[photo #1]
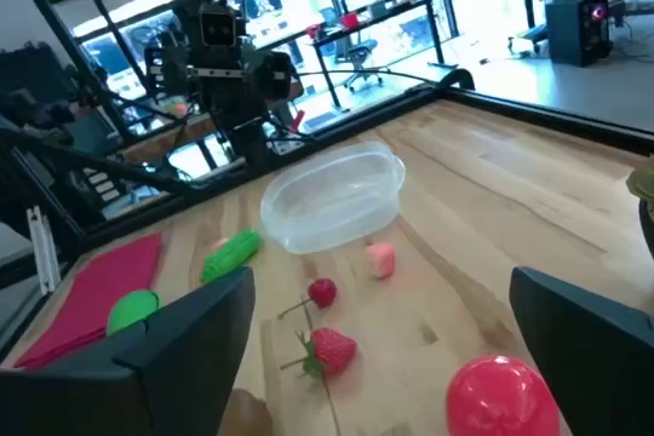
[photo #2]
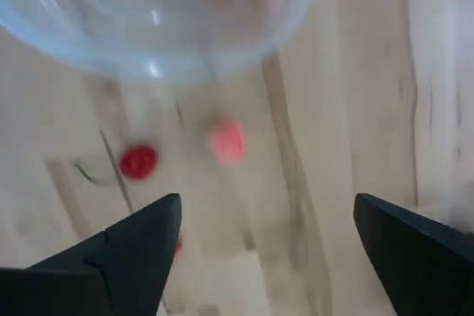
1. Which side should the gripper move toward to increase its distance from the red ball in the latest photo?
Right
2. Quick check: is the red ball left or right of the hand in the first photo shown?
Right
